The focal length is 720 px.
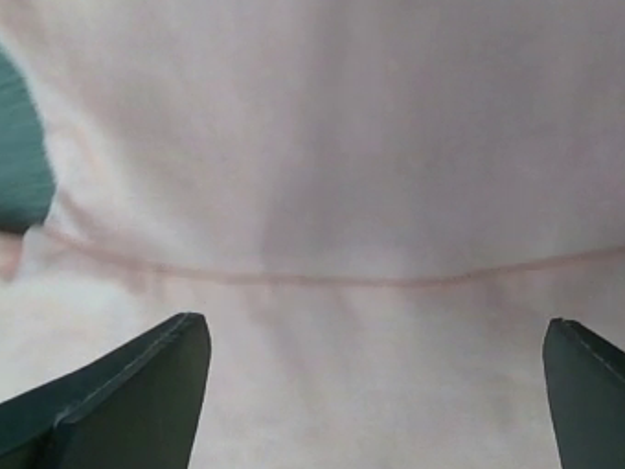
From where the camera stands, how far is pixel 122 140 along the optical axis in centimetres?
19.7

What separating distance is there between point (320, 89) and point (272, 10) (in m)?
0.02

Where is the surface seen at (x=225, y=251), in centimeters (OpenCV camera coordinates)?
(-2.3, 0.4, 19.3)

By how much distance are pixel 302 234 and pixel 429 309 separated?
37 mm

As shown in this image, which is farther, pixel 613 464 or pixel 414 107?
pixel 414 107

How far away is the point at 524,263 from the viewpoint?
158mm

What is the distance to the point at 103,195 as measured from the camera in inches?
8.06

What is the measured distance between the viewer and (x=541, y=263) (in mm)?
157

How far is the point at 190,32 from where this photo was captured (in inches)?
7.07

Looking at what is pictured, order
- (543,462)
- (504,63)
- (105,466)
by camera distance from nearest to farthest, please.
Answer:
(105,466), (504,63), (543,462)

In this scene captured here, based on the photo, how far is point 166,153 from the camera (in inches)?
7.56

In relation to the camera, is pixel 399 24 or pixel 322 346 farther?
pixel 322 346

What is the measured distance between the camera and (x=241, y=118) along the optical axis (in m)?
0.18

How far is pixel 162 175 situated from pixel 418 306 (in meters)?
0.08

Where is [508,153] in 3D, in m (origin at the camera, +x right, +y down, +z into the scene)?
(0.043, -0.018, 0.153)

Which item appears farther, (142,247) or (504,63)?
(142,247)

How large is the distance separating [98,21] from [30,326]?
0.10 metres

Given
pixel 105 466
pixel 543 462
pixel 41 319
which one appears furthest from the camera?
pixel 41 319

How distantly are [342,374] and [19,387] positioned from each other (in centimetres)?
11.7

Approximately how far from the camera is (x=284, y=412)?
19.9 centimetres

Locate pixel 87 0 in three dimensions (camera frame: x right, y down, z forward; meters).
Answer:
(-0.057, -0.060, 0.190)

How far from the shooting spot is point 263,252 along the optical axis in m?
0.19

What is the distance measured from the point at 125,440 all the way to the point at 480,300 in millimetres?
90
